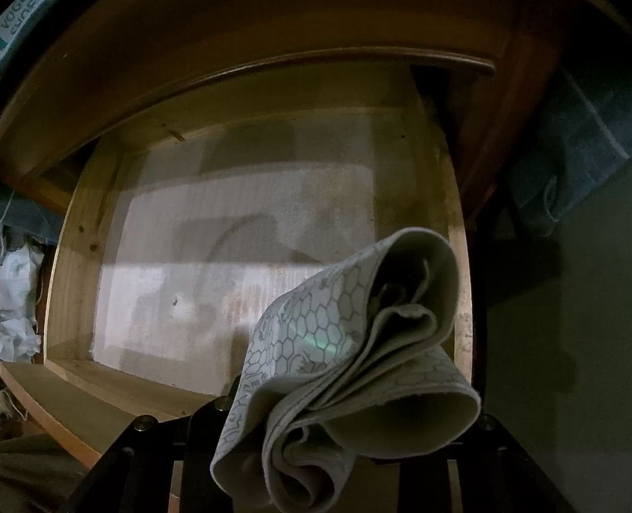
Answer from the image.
the surface at (394, 171) depth: 8.8 inches.
the surface at (314, 177) depth: 9.2 inches.
the surface at (372, 155) depth beyond the surface at (215, 395): 1.6 inches.
the surface at (263, 307) camera distance: 8.2 inches.
range to the surface at (203, 154): 10.6 inches.
